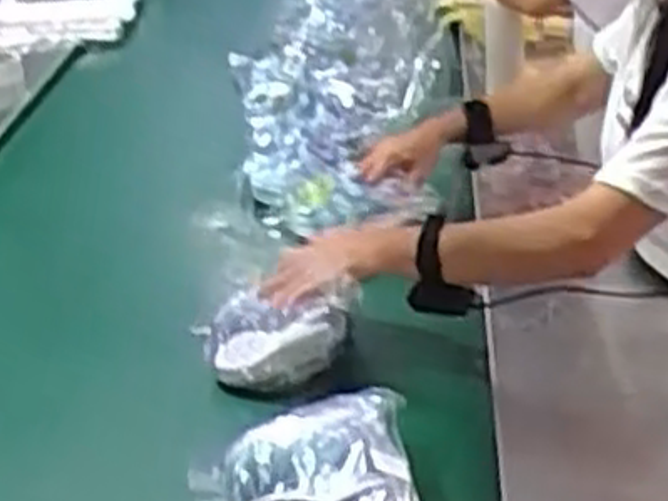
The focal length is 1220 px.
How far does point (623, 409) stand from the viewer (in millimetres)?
1337

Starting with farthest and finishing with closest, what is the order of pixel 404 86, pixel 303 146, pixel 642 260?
1. pixel 404 86
2. pixel 303 146
3. pixel 642 260

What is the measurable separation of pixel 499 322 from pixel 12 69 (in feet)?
4.07

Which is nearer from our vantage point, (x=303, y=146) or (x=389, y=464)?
(x=389, y=464)

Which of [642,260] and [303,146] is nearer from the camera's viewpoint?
[642,260]

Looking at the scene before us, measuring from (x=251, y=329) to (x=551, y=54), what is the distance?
113.6 cm

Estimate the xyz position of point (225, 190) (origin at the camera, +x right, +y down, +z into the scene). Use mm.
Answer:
(-157, -87, 1776)

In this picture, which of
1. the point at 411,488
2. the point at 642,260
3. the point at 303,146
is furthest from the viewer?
the point at 303,146

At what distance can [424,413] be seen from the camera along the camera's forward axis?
126.4cm

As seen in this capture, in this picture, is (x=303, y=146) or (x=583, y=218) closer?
(x=583, y=218)

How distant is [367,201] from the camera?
5.183ft

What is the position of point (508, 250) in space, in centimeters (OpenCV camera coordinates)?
(18.5, 0.0, 128.8)

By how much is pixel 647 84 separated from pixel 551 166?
1.006ft

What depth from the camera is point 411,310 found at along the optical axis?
4.530 ft

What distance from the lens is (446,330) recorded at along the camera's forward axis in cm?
137.1

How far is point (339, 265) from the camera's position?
135.5 centimetres

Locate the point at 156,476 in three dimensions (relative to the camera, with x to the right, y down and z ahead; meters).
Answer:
(-0.185, 0.236, 1.280)

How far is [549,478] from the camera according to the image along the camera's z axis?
4.475ft

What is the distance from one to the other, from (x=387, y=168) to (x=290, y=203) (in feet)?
0.51

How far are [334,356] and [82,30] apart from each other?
139.0 cm

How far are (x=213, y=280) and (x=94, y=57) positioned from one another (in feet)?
3.35

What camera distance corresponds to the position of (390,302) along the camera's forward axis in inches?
54.69

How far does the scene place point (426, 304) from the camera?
136.5cm
